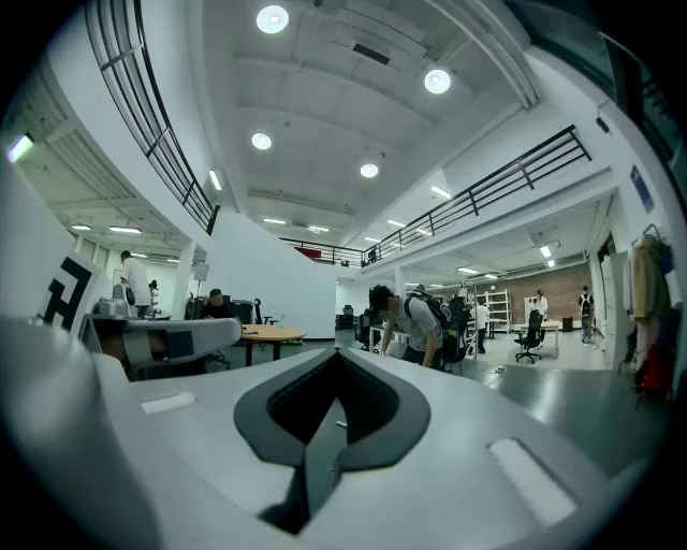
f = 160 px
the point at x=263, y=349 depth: 307.6 centimetres
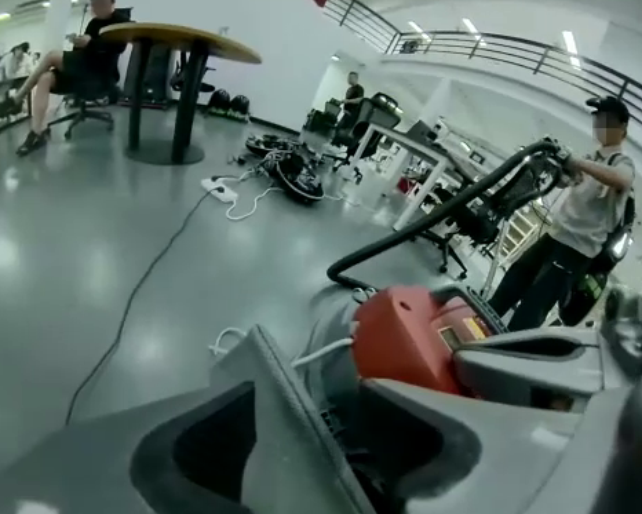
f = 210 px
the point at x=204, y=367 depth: 40.0 centimetres
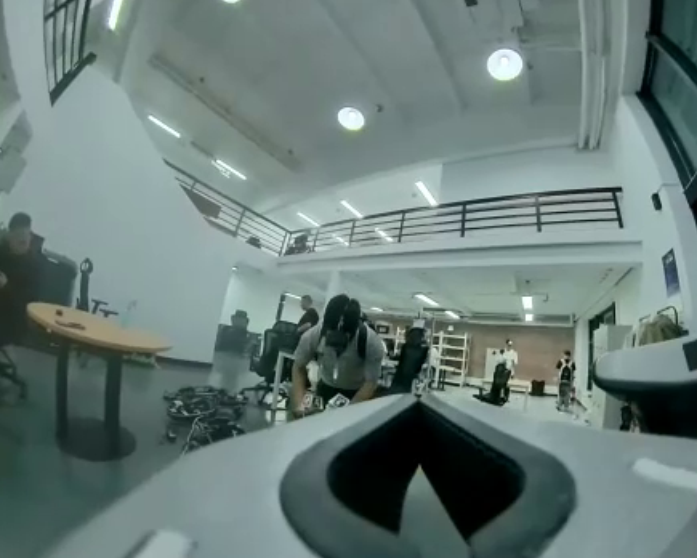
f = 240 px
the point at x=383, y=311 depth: 636.7 centimetres
